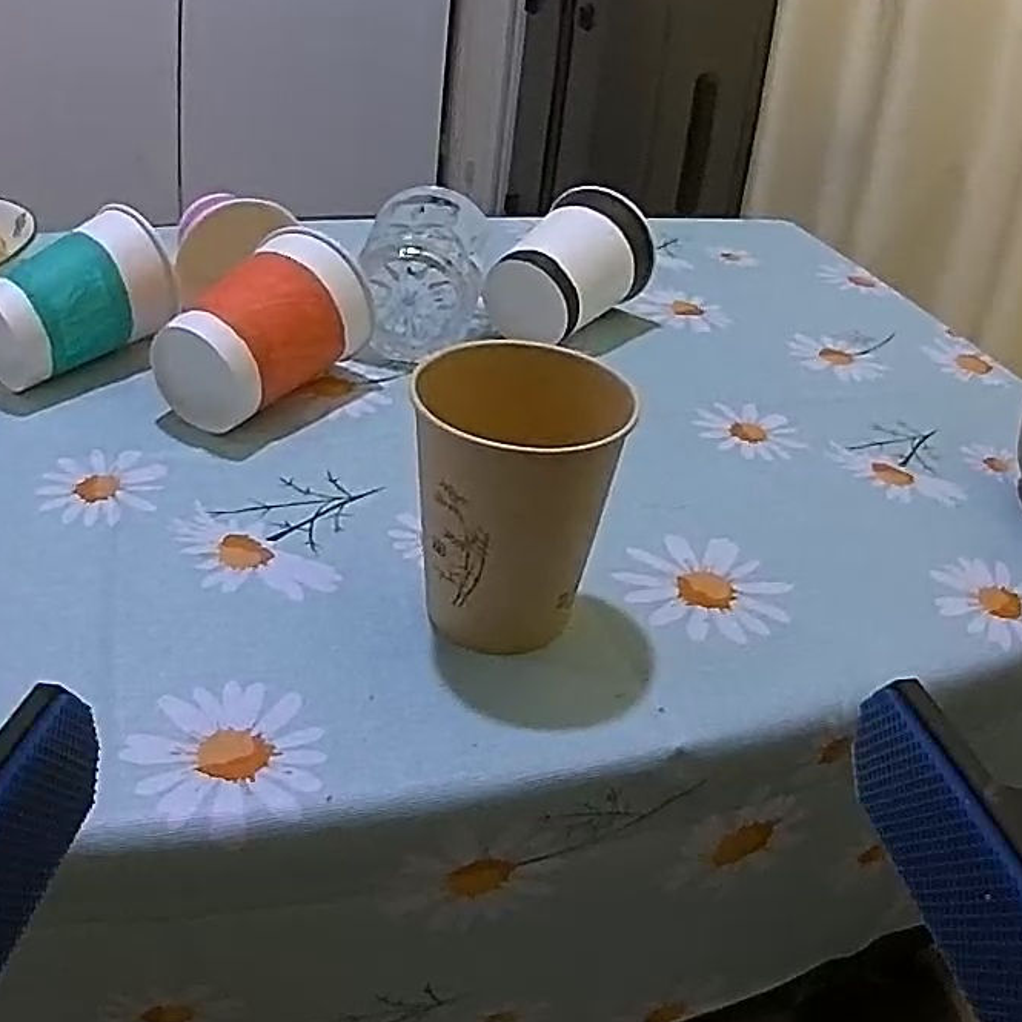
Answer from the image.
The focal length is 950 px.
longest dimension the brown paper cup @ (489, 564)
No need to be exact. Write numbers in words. Four inches
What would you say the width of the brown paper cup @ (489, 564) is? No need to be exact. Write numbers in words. Two inches
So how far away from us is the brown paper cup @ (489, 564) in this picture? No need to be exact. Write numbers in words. Eleven inches
